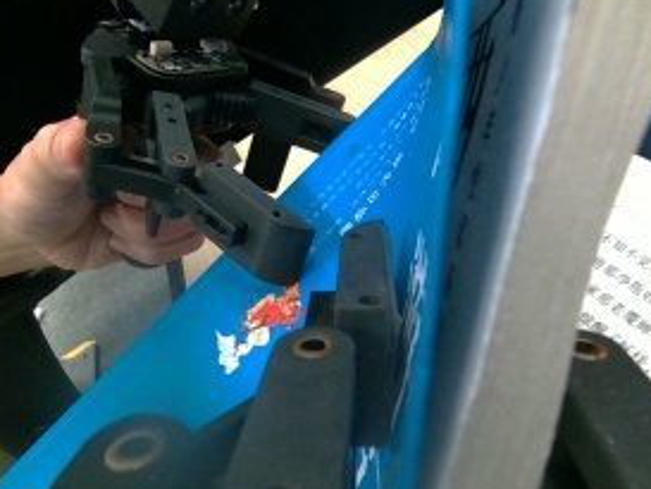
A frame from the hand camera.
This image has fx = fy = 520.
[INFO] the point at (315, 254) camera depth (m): 0.171
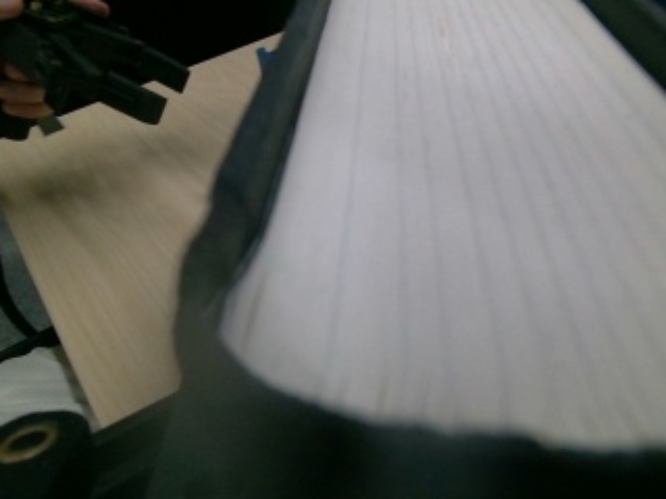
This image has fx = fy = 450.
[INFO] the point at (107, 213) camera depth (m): 0.390
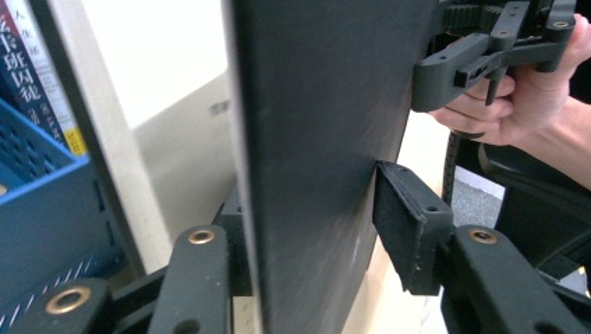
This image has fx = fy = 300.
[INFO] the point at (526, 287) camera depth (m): 0.053
